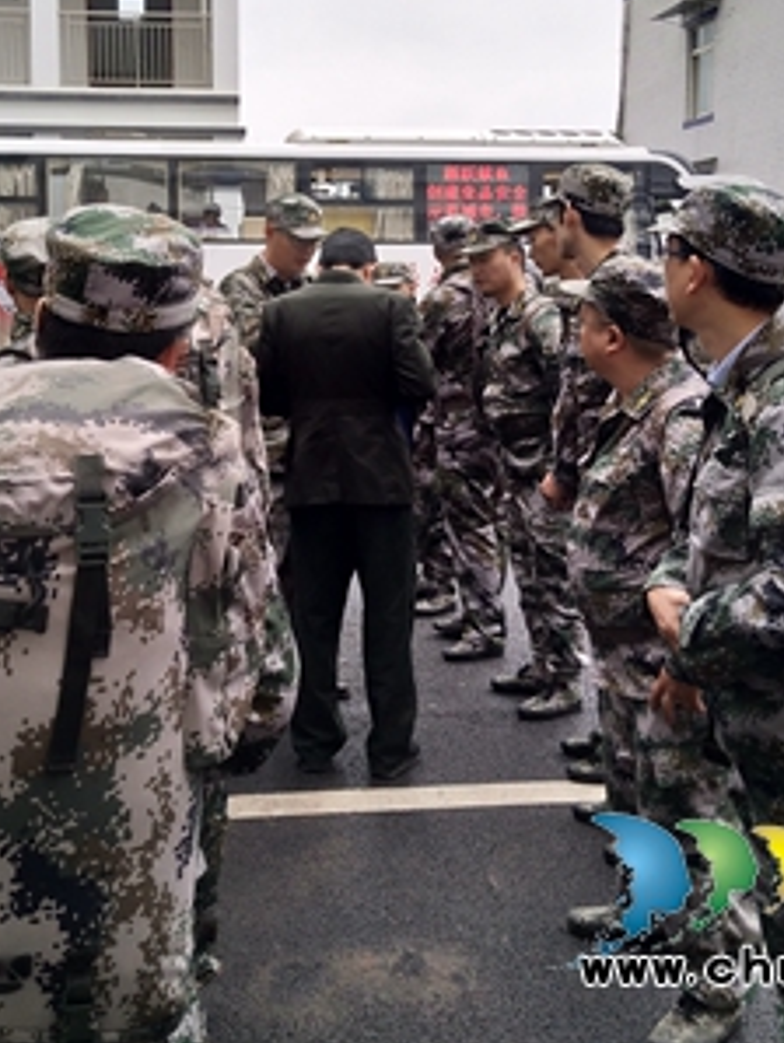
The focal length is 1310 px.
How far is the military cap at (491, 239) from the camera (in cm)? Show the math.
Endpoints: (464, 249), (518, 239)
True span ≈ 19.1 cm
Span in the image = √((518 - 464)² + (249 - 239)²) = 55 px
Depth = focal length × true span / span in the image = 1310 × 19.1 / 55 = 454.9 cm
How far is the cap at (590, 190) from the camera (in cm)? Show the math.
Endpoints: (556, 190), (632, 190)
True span ≈ 22.3 cm
Span in the image = 632 - 556 = 76 px
Depth = focal length × true span / span in the image = 1310 × 22.3 / 76 = 384.4 cm
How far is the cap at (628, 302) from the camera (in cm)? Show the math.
Endpoints: (576, 280), (674, 347)
True span ≈ 28.5 cm
Span in the image = √((674 - 576)² + (347 - 280)²) = 119 px
Depth = focal length × true span / span in the image = 1310 × 28.5 / 119 = 313.7 cm
